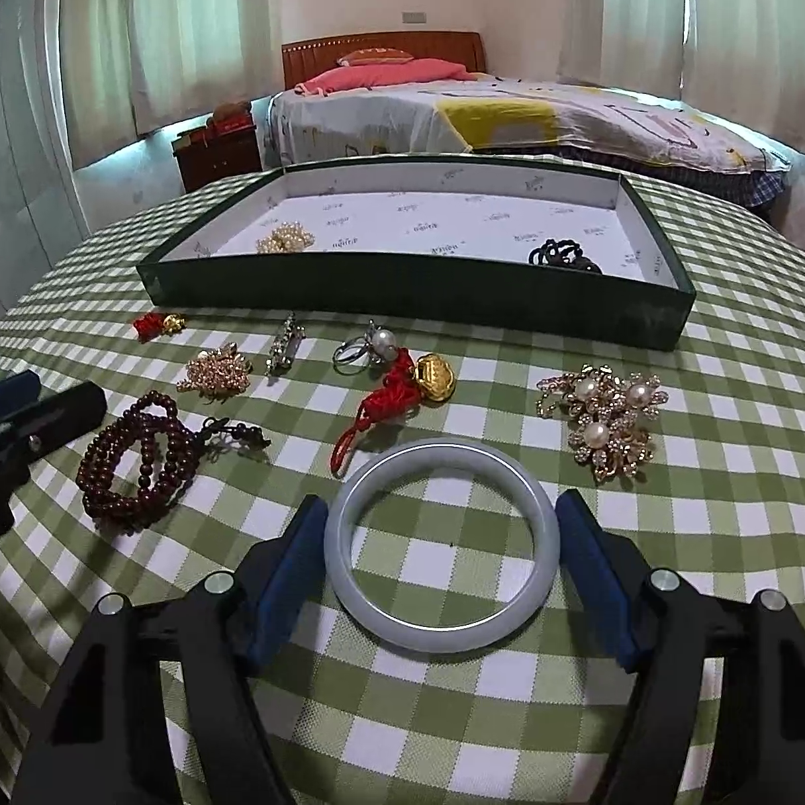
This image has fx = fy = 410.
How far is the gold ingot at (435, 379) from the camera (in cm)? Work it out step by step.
Physical size ≈ 2.0 cm
Edge pixels: (424, 356), (446, 400)
Apparent size = √((446 − 424)² + (400 − 356)²) = 49 px
Distance from the camera = focal length × physical size ÷ apparent size = 410 × 2.0 ÷ 49 = 16.7 cm
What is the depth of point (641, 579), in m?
0.073
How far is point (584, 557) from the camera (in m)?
0.090
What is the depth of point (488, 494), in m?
0.129
